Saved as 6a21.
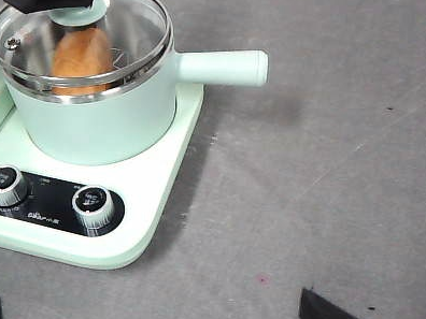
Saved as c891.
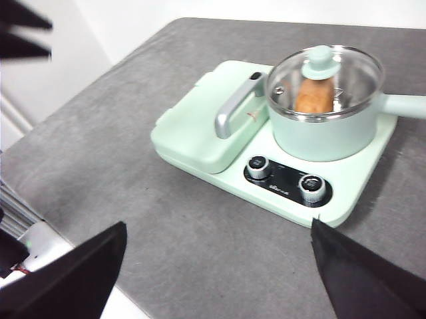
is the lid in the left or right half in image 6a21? left
